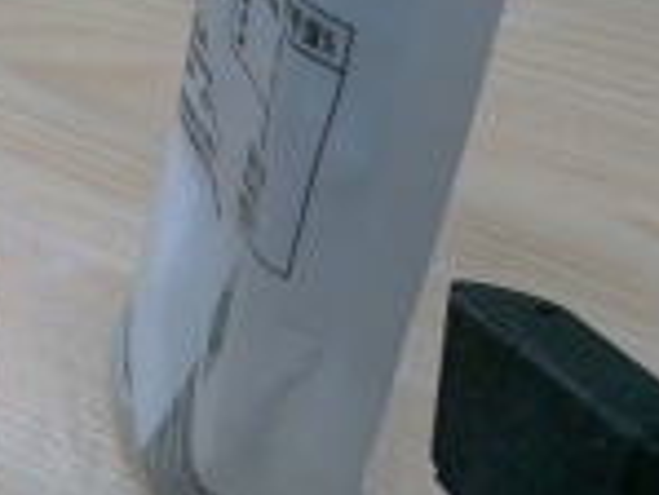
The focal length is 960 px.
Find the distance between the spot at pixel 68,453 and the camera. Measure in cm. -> 17.2 cm, roughly.
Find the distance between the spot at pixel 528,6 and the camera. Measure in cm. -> 29.9 cm, roughly.
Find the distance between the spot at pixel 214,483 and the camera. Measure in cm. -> 11.4 cm, roughly.
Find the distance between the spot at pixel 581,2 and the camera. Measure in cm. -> 30.5 cm, roughly.
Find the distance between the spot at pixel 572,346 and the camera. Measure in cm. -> 9.1 cm, roughly.
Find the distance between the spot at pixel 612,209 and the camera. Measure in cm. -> 24.1 cm, roughly.
